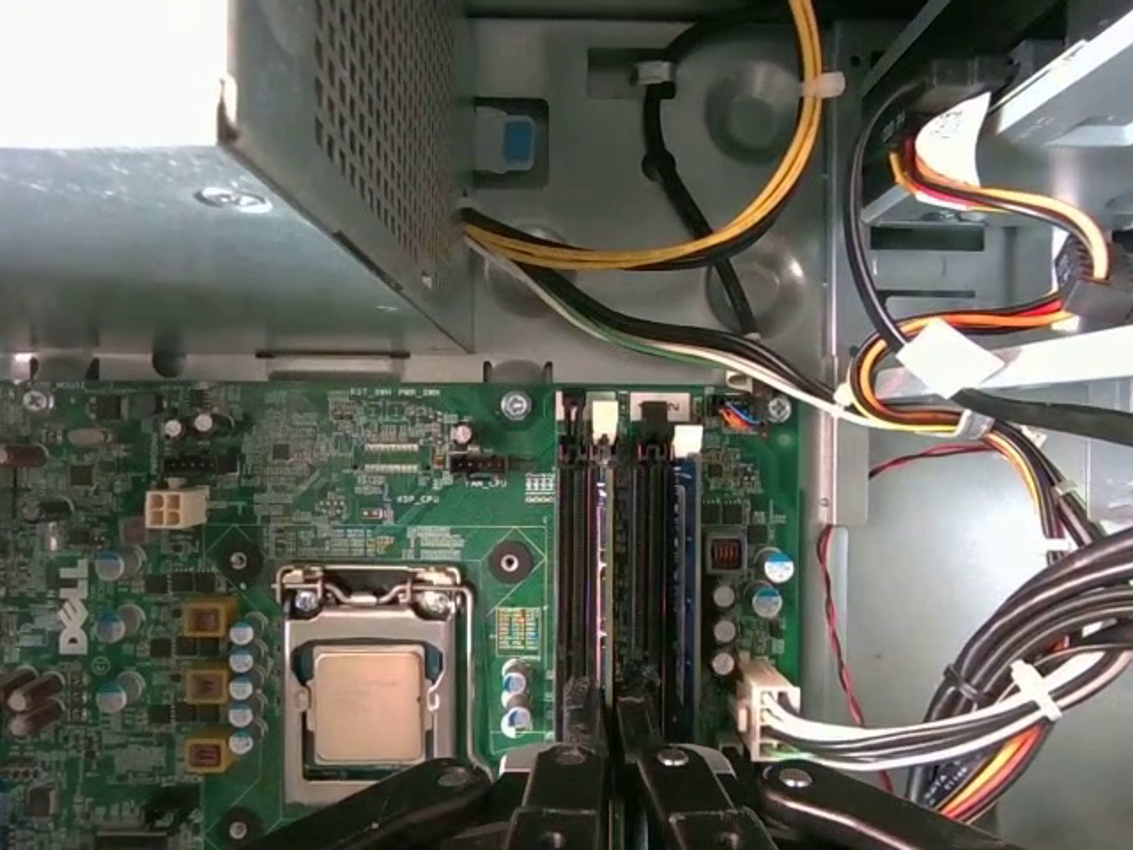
The processor socket is approximately 1.2in in width.
The processor socket lies at roughly 7.4in from the camera.
